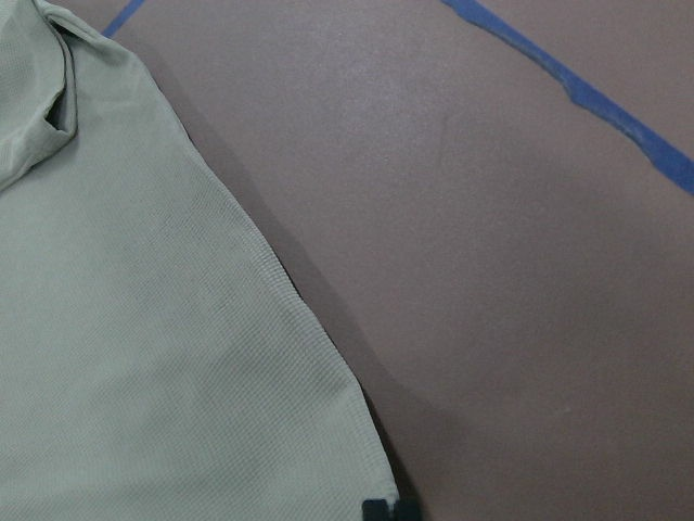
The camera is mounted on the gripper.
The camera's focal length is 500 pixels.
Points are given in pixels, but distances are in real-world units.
Between point 179,37 and point 574,188, the distance is 24.3 cm.
The depth of point 137,240 exceeds that of point 154,487 by 4.4 cm.
From where the picture was taken, point 66,237 is about 29.1 cm away.
